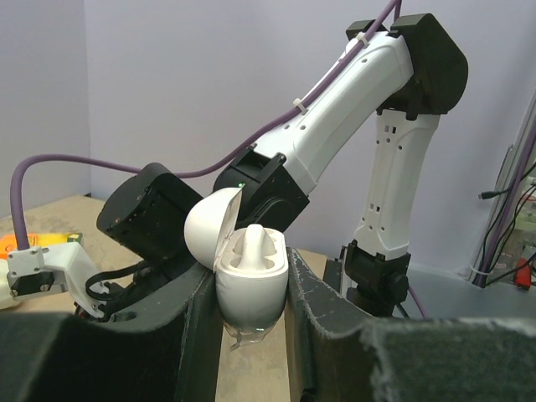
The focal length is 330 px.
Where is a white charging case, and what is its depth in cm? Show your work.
Pixel: (248, 261)
Edge pixels: (212, 194), (276, 321)
Span in pixels = √((276 − 212)² + (321 − 194)²) = 142 px
Actual span ≈ 4.8 cm
Distance = focal length × actual span / span in pixels = 330 × 4.8 / 142 = 11.2 cm
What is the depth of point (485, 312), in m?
0.61
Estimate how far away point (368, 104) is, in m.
0.33
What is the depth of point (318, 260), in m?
0.74
